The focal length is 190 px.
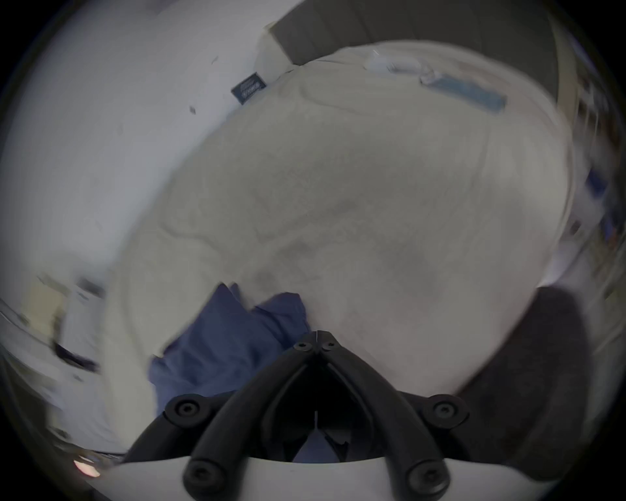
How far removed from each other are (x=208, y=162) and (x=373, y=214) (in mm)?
370

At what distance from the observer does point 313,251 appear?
0.171 m

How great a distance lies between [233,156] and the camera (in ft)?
1.000

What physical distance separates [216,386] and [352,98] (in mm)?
503

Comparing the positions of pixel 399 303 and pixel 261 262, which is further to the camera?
pixel 261 262

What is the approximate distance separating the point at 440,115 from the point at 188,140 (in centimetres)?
90.7

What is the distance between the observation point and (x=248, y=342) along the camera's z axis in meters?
0.146

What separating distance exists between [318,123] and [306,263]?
0.250m

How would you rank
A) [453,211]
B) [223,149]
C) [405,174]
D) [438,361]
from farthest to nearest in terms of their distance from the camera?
1. [223,149]
2. [405,174]
3. [453,211]
4. [438,361]

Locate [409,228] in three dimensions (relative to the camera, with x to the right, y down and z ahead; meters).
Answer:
(0.088, -0.021, 0.154)

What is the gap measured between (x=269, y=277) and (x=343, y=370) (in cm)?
12.2

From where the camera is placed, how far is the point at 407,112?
22.8 centimetres

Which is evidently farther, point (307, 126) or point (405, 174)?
point (307, 126)

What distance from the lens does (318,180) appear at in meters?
0.208

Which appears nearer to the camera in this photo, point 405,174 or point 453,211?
point 453,211

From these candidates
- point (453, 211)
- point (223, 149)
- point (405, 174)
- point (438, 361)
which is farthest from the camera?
point (223, 149)

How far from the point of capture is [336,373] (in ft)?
0.217

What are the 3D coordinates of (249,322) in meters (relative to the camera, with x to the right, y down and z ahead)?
(-0.057, 0.064, 0.152)

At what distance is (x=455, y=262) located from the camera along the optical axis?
13.0cm

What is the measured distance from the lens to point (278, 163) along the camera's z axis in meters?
0.245

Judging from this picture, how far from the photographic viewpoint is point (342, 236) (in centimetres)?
17.0

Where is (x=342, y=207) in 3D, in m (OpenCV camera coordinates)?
(0.029, -0.044, 0.182)
